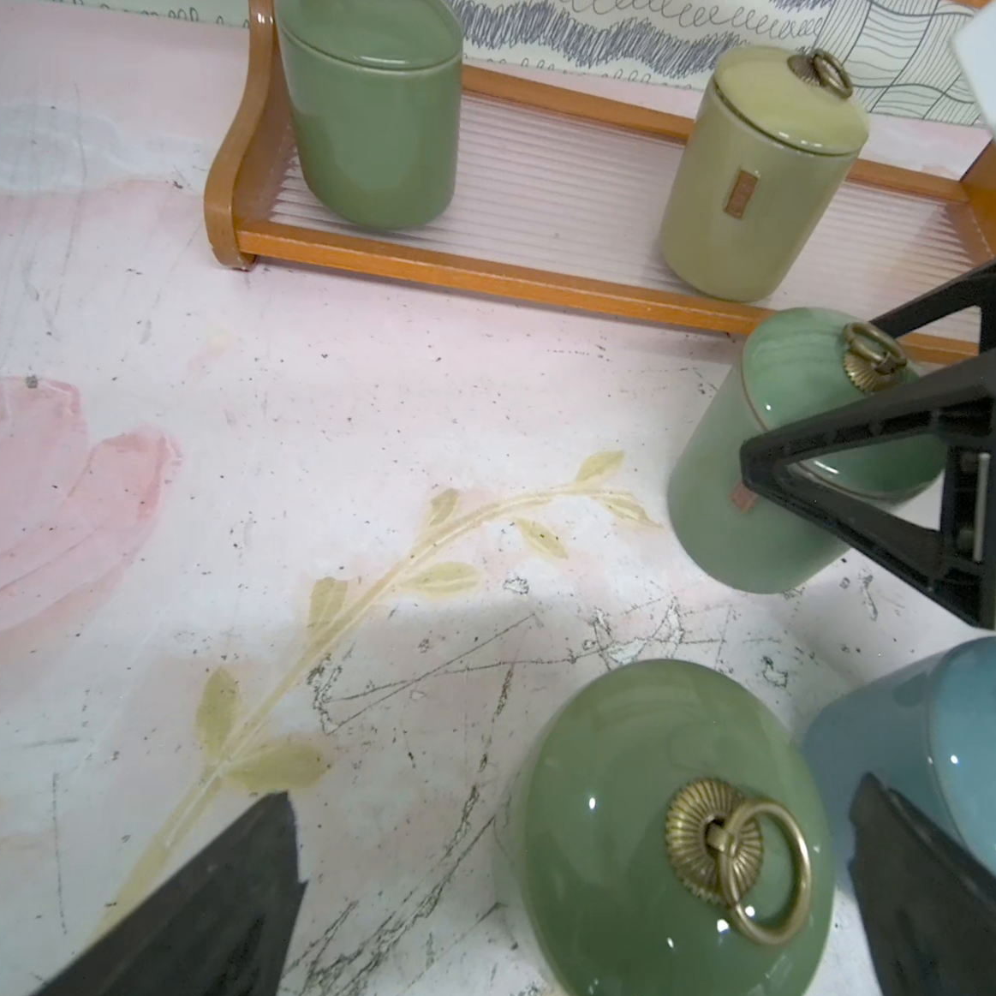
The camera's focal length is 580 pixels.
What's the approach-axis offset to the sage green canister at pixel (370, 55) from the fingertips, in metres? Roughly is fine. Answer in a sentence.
Looking down the gripper's axis, the fingertips are behind the sage green canister at pixel (370, 55) by 0.21 m.

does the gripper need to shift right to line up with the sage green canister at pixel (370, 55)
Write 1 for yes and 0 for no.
0

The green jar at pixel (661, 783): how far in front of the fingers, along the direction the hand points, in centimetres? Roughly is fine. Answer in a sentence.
The remaining forward travel before the fingers are even with the green jar at pixel (661, 783) is 2 cm.

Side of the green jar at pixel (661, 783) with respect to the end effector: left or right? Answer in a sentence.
The lateral correction needed for the green jar at pixel (661, 783) is to the right.

